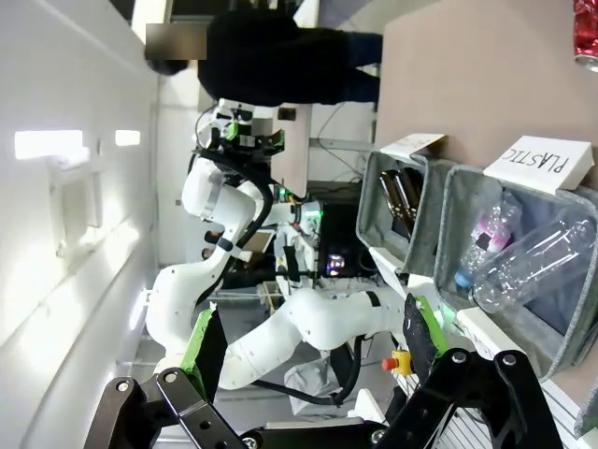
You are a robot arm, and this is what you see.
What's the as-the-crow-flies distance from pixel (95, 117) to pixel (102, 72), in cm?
approx. 48cm
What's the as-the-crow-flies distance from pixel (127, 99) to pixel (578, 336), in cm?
approx. 443cm
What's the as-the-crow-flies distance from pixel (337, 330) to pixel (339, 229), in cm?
approx. 123cm
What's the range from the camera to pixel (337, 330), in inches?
approx. 31in
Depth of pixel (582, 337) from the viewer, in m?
approx. 0.28m
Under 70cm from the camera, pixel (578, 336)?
yep
